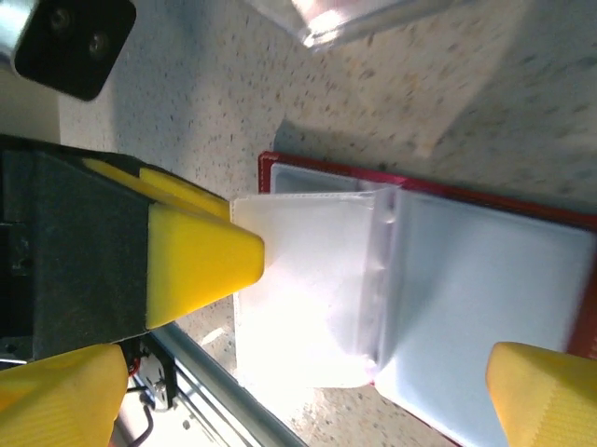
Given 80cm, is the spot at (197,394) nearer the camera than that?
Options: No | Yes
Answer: Yes
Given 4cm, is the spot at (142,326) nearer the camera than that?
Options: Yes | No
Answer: No
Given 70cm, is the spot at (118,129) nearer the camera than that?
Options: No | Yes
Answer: Yes
